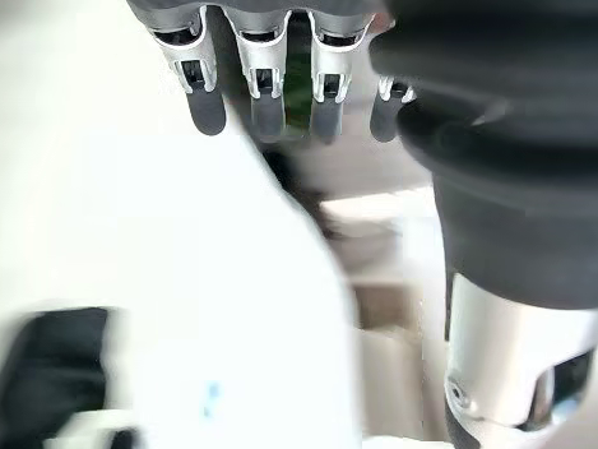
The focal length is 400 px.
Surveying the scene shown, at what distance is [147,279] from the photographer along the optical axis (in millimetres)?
460

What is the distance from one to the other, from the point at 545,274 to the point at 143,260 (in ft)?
1.492

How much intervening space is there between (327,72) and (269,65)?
0.073 feet

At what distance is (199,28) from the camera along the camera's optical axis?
0.380ft

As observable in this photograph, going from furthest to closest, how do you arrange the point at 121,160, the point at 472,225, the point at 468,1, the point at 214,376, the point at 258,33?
1. the point at 214,376
2. the point at 121,160
3. the point at 258,33
4. the point at 472,225
5. the point at 468,1

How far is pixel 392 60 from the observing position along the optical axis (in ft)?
0.198

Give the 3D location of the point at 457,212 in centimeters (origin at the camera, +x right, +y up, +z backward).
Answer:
(2.7, 0.2, -6.9)

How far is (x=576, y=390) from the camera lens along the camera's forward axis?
73mm

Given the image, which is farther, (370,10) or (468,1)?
(370,10)

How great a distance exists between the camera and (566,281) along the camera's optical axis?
62 mm

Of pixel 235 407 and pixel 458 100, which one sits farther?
pixel 235 407

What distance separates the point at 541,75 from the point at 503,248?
29mm

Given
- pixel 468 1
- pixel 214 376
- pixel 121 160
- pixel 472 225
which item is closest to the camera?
pixel 468 1

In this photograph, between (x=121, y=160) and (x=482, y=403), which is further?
(x=121, y=160)

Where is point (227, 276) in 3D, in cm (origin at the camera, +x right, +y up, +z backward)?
(-11.9, -8.5, -65.0)

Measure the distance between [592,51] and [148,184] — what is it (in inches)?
20.10

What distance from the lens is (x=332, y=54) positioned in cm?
14.2

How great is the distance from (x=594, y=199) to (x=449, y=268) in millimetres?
31

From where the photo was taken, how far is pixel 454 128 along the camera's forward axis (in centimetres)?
6.3

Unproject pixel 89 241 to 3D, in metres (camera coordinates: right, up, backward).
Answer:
(-0.215, -0.017, -0.399)

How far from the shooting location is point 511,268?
0.066m

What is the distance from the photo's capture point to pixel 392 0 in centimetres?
5.7

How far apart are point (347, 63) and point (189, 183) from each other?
48.3 centimetres
